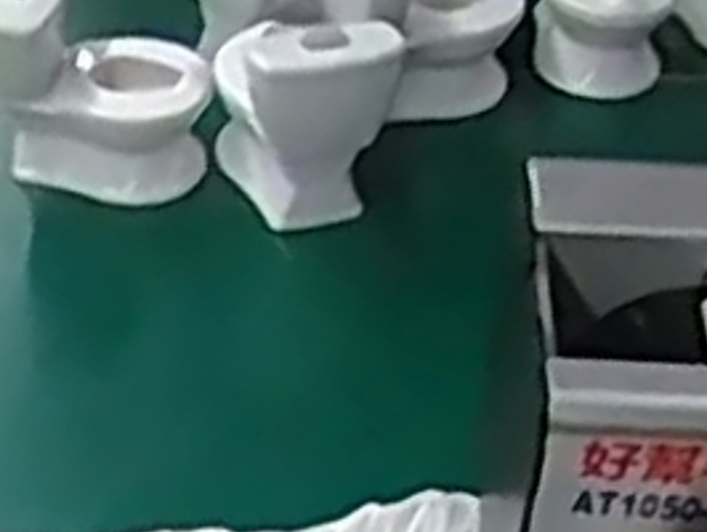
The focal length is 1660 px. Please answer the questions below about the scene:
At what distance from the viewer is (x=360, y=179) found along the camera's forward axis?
76.1cm

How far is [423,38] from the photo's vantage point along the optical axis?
79.8cm

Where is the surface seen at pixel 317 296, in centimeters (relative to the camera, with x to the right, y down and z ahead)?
(-1.6, 1.4, 75.8)

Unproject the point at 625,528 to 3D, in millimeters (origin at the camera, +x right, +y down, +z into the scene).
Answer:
(80, 77, 496)

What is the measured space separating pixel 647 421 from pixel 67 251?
35.0 centimetres

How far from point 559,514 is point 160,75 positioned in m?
0.329

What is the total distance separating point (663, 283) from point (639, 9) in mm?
315

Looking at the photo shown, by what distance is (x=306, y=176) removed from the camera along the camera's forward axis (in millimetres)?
729

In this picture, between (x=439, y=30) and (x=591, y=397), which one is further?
(x=439, y=30)

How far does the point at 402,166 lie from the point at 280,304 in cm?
8.7

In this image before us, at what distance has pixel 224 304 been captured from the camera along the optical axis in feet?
2.474

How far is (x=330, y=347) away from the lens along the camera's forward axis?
761mm

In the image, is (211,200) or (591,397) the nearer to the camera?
(591,397)

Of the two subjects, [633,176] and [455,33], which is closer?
[633,176]

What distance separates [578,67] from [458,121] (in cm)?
6.8

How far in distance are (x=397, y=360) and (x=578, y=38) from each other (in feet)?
0.628

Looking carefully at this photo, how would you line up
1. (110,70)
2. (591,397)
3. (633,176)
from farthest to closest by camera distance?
(110,70), (633,176), (591,397)

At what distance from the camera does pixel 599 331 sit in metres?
0.558

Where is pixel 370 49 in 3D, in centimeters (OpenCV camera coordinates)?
(0.7, -9.0, 70.6)

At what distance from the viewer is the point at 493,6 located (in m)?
0.825

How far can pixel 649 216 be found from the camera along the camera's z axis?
53.5cm

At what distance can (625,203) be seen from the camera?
536mm

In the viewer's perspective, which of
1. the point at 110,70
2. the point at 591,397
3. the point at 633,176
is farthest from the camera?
the point at 110,70
